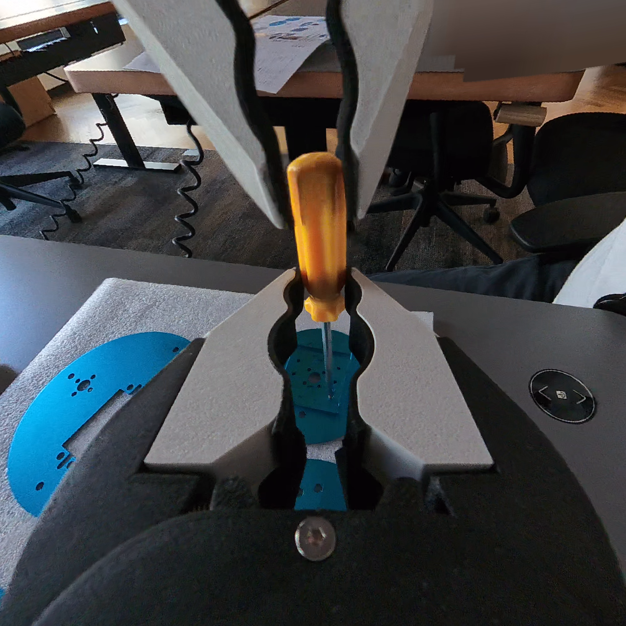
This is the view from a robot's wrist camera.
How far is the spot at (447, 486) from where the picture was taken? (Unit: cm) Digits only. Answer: 6.1
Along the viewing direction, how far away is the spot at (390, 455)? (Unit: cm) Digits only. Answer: 6.8
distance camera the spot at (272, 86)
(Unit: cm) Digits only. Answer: 43.3
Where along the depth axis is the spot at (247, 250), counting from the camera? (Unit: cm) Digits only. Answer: 144.5
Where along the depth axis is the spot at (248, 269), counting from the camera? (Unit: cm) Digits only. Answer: 30.0
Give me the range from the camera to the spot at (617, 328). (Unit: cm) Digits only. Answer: 22.1
